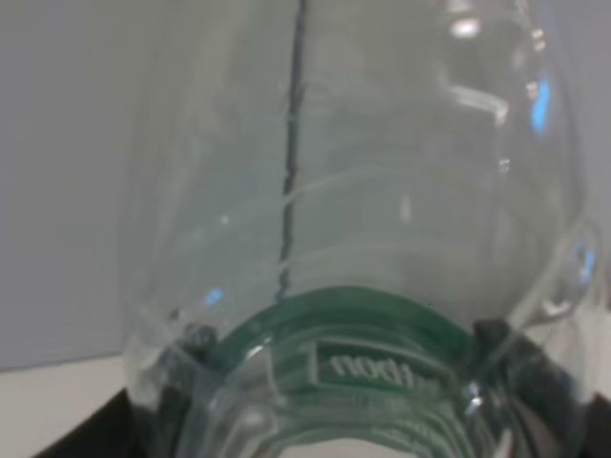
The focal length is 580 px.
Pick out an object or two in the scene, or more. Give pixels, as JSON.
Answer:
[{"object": "green label band", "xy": [368, 367]}, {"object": "bottle", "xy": [363, 172]}]

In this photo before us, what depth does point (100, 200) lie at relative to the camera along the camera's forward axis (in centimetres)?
25.9

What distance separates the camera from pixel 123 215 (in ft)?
0.877

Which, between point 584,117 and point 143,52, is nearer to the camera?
point 143,52

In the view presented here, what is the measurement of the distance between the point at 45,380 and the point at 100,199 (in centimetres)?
7.9

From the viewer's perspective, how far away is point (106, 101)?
0.235 meters

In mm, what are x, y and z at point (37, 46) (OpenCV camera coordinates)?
(-98, -66, 216)

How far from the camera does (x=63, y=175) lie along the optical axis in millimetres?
248

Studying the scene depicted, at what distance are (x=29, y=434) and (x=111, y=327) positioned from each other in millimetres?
69

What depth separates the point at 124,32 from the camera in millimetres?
222

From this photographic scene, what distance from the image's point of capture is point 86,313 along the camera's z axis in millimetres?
276

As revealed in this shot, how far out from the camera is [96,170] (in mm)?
251

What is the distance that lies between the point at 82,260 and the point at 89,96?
0.080 meters

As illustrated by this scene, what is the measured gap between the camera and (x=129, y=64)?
0.754 ft

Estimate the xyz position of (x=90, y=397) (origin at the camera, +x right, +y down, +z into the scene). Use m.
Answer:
(-0.086, 0.069, 0.236)
